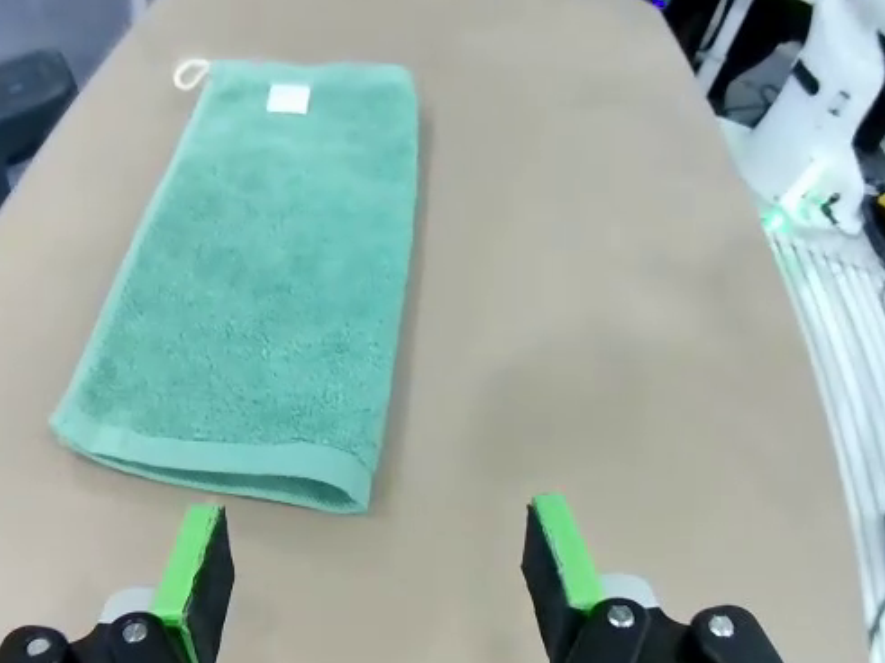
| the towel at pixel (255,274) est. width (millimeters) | 178 |
